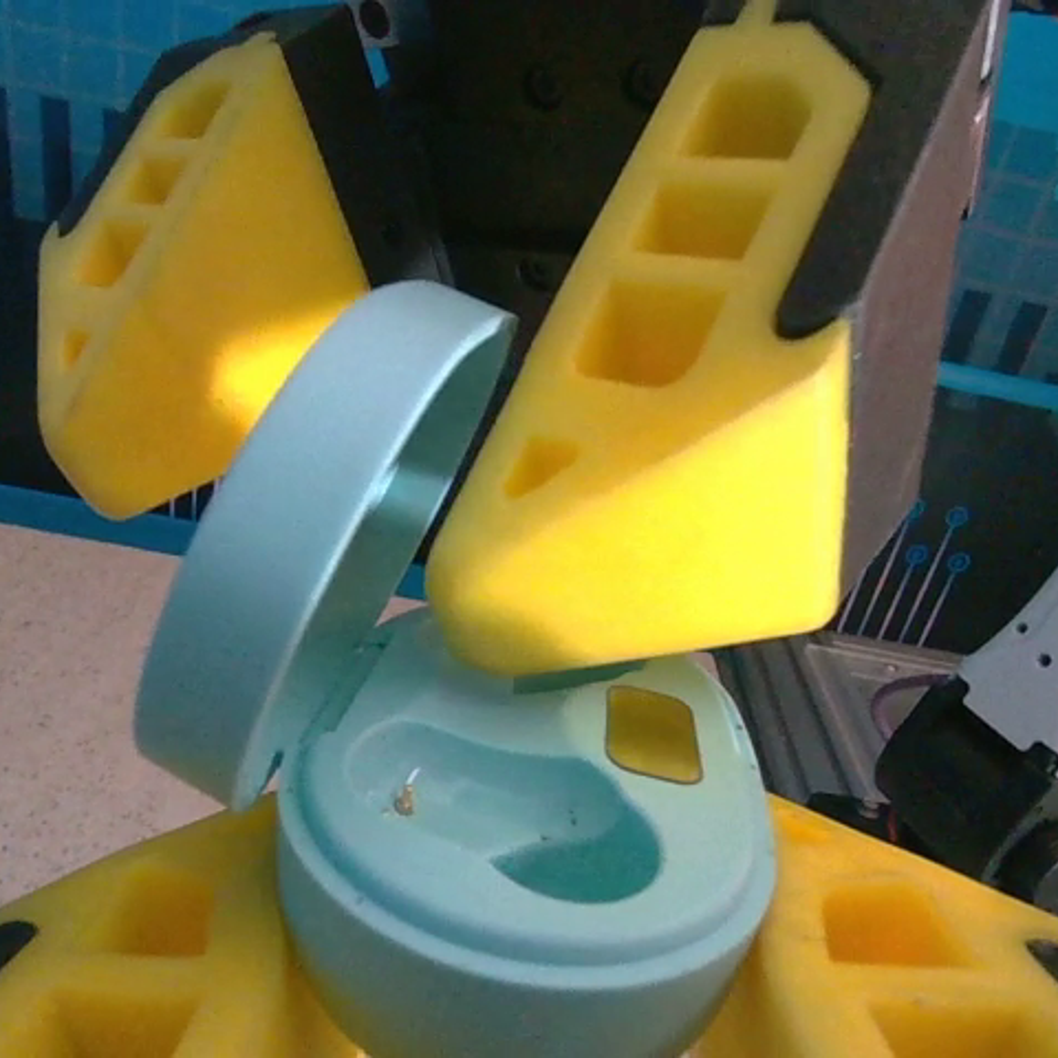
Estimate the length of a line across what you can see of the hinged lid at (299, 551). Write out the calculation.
True size ≈ 4.5 cm
Edges: (175, 772), (446, 290)
Apparent size = √((446 - 175)² + (772 - 290)²) = 553 px
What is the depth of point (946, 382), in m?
0.634
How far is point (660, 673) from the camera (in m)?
0.082
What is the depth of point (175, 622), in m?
0.062
